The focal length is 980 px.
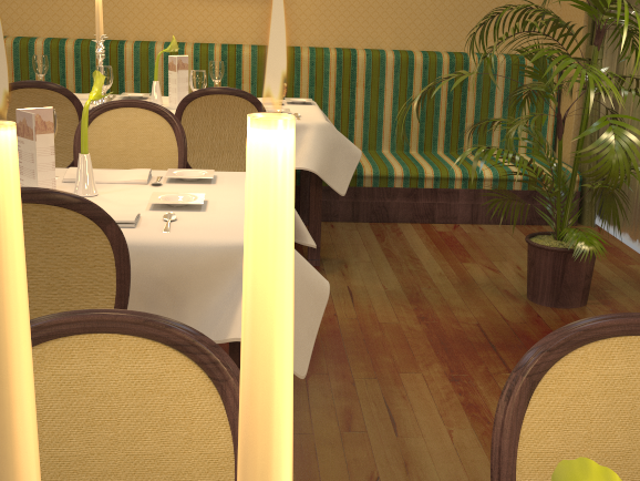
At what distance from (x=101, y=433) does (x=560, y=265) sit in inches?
137

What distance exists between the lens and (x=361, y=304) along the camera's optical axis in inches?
179

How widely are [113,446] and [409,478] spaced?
1.71 m

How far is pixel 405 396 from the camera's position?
3518 millimetres

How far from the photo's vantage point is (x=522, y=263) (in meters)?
5.35

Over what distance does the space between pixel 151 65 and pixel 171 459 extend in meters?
5.40

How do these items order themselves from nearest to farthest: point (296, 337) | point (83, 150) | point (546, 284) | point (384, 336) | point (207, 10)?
point (296, 337), point (83, 150), point (384, 336), point (546, 284), point (207, 10)

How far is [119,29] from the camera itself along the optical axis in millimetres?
6591

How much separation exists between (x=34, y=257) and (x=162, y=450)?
1.03 meters

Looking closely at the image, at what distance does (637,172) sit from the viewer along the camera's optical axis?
13.8 ft

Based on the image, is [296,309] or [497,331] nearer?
[296,309]

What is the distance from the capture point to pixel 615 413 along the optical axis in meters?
1.41

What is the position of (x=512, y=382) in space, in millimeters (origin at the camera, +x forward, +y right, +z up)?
(1401, 277, -205)

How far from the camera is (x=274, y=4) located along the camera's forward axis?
0.32 metres

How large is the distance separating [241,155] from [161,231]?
205 cm

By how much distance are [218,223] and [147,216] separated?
0.21m

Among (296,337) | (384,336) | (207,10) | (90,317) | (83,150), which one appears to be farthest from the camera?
(207,10)

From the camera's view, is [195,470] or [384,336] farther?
[384,336]

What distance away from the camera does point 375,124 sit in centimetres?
668

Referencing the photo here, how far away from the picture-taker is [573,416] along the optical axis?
55.2 inches

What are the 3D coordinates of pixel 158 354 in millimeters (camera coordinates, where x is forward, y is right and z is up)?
(1376, -225, -159)

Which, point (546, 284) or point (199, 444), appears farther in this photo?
point (546, 284)

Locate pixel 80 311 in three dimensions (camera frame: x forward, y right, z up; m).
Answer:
(1.38, -0.33, -0.10)
